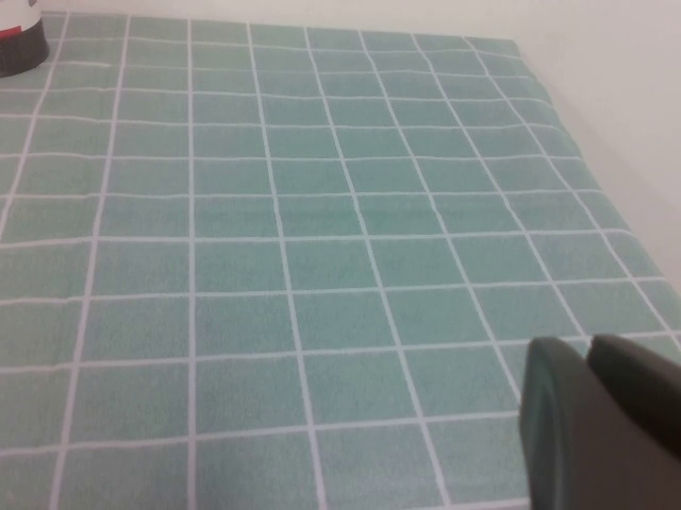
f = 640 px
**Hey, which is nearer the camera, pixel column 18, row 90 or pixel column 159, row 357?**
pixel column 159, row 357

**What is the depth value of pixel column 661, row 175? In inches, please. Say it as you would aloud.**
twenty-one inches

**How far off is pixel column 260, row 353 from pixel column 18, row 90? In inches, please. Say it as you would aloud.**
eleven inches

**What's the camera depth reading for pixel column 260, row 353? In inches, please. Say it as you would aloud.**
twelve inches

